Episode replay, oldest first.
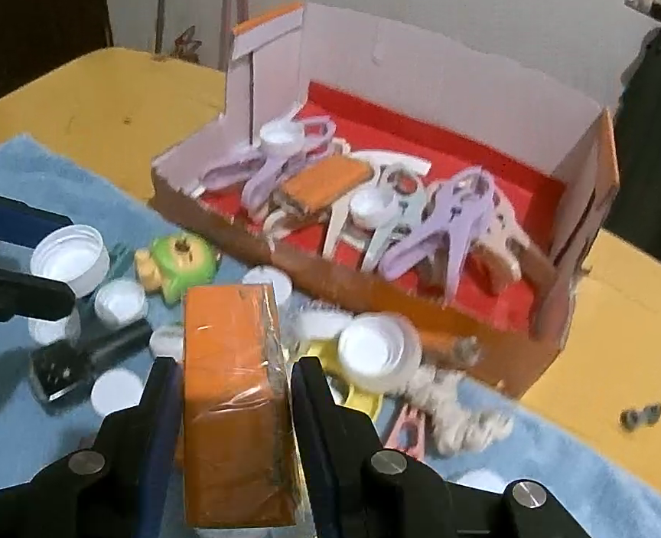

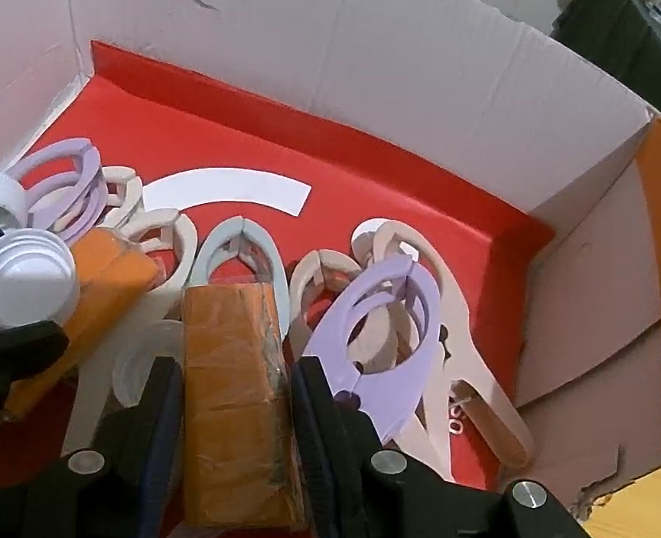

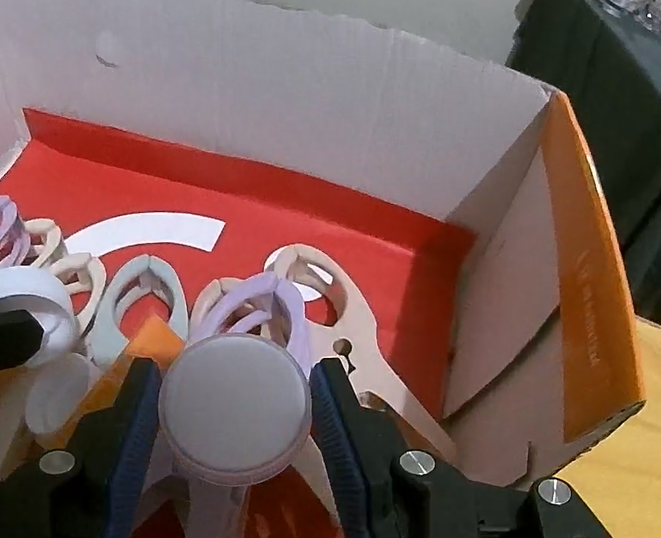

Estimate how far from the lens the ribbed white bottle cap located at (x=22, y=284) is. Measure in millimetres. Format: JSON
{"estimate_mm": 106}
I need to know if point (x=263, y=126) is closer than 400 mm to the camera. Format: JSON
{"estimate": true}
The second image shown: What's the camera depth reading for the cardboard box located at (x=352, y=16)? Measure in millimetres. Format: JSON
{"estimate_mm": 169}
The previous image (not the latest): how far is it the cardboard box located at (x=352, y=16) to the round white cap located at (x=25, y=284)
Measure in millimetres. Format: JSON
{"estimate_mm": 154}
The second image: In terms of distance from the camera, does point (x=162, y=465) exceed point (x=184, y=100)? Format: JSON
{"estimate": false}
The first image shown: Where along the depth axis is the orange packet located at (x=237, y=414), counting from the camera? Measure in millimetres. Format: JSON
{"estimate_mm": 111}
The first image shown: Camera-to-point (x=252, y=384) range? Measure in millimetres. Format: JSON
{"estimate_mm": 117}
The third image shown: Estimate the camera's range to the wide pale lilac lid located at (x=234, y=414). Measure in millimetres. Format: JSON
{"estimate_mm": 108}
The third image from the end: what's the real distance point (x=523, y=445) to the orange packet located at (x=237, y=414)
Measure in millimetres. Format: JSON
{"estimate_mm": 195}
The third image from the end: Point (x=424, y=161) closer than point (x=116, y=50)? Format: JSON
{"estimate": true}
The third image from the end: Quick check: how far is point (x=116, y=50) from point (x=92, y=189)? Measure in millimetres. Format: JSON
{"estimate_mm": 324}
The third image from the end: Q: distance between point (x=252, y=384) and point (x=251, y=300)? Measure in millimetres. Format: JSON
{"estimate_mm": 27}
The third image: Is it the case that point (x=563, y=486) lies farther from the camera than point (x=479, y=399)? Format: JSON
{"estimate": false}
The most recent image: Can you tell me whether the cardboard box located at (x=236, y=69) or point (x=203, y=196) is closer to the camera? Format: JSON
{"estimate": "cardboard box located at (x=236, y=69)"}
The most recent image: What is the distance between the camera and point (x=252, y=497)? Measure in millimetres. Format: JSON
{"estimate_mm": 148}
